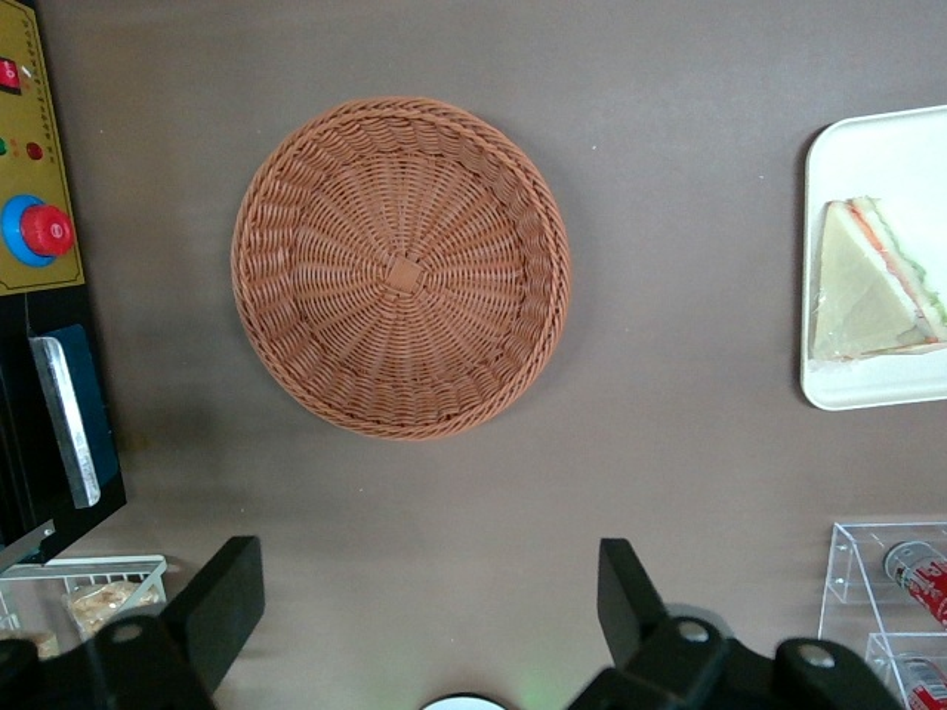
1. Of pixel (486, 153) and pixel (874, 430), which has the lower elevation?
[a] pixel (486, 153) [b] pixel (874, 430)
[b]
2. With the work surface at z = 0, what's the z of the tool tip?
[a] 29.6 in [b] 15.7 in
[b]
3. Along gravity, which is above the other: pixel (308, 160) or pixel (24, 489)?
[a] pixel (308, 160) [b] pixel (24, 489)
[b]
